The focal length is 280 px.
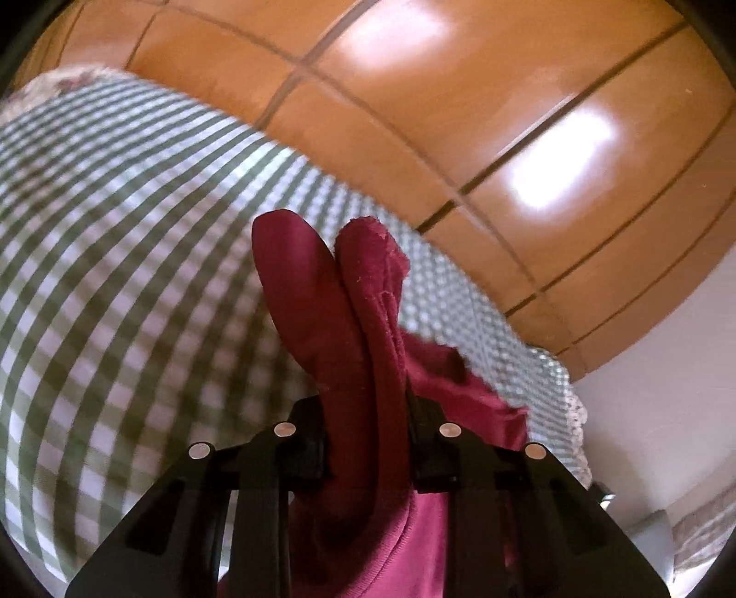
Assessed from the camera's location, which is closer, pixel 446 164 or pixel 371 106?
pixel 371 106

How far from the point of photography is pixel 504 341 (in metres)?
0.578

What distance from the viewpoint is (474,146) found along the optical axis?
427 mm

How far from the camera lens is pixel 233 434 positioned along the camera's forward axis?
14.4 cm

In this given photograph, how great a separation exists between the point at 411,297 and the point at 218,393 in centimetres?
29.7

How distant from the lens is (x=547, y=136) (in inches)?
15.25

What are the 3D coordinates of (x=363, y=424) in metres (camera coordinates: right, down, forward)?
(-0.002, 0.037, 0.086)

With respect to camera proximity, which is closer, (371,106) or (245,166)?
(245,166)

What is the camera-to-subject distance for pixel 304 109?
1.257 ft

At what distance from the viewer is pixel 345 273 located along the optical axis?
5.02 inches

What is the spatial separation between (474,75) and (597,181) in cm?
36.0

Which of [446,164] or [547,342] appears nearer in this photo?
[446,164]

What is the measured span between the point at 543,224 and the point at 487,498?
63.9 centimetres

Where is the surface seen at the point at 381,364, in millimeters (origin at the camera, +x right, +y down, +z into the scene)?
(4, 19, 99)

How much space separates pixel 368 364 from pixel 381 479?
0.041 m

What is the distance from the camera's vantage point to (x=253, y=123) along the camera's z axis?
0.391 m

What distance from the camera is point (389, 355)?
10.1cm

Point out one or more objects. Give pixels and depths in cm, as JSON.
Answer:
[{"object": "maroon garment", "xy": [331, 299], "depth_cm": 12.1}]
